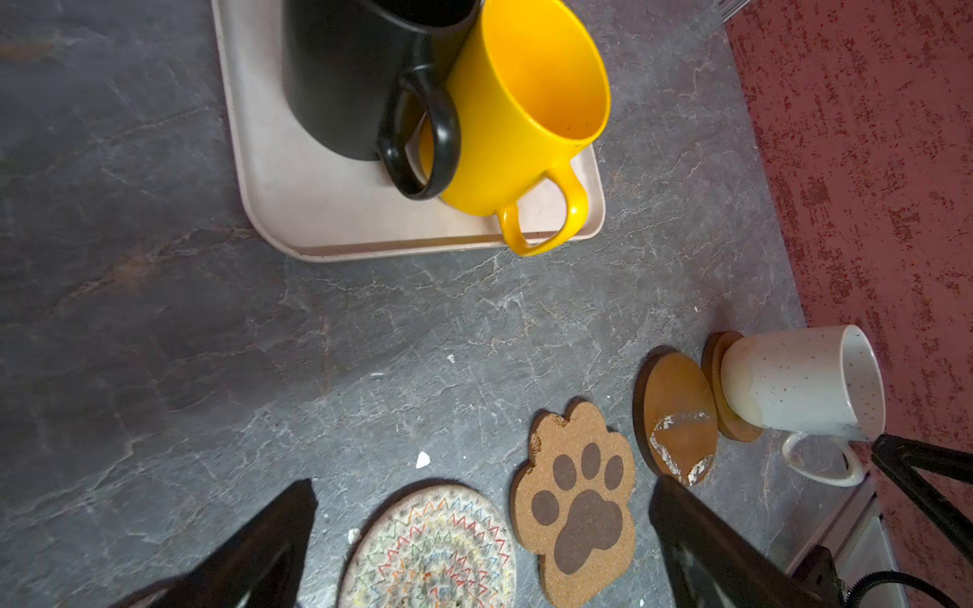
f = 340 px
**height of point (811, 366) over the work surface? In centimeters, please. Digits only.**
8.8

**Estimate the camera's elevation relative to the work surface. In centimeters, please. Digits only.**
21.1

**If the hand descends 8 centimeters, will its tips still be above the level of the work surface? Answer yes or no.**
Yes

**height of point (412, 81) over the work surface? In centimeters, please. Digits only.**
7.9

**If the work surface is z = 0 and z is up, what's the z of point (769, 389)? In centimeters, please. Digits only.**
5.6

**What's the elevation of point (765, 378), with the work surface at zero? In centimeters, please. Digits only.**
5.4

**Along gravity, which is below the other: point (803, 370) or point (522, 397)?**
point (522, 397)

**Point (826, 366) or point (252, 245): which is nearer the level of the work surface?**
point (252, 245)

